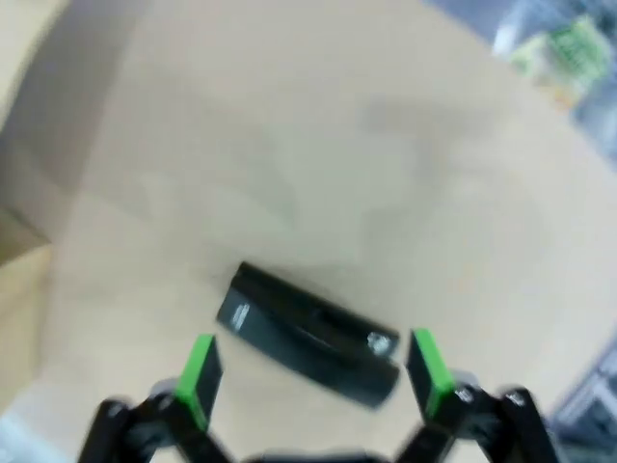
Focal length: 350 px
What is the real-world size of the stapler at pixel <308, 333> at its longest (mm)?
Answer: 108
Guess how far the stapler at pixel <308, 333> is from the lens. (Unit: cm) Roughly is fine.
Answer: 18
